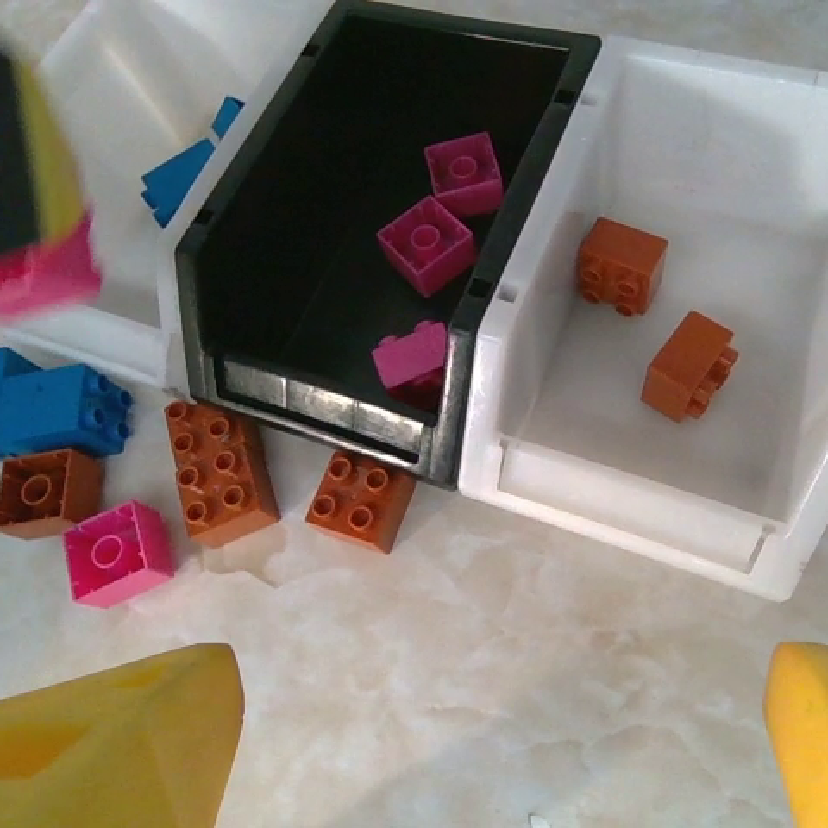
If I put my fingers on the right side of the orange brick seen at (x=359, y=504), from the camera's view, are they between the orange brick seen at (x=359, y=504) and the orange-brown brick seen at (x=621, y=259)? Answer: Yes
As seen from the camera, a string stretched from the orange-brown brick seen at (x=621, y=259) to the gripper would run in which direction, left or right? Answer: Left
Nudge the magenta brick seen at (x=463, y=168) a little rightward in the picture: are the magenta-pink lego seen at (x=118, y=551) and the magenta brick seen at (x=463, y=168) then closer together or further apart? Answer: Further apart
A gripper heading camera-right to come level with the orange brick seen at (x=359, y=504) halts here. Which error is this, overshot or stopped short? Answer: Overshot
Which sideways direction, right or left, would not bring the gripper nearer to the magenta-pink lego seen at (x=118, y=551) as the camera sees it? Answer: Right
